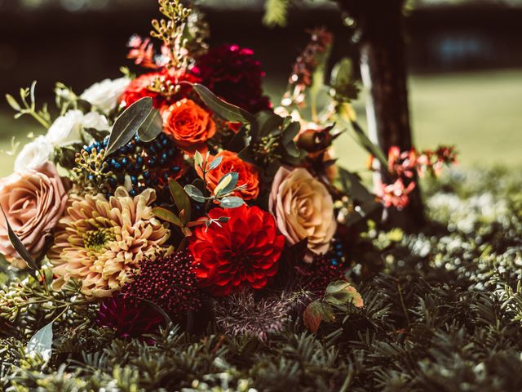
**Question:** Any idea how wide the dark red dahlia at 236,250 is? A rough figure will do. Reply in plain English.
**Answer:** The estimated width of the dark red dahlia at 236,250 is 75 mm.

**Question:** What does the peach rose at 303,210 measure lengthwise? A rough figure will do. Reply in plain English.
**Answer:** The overall length of the peach rose at 303,210 works out to 81 mm.

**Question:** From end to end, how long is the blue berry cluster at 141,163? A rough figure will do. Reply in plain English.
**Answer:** The longest side of the blue berry cluster at 141,163 is approximately 80 mm.

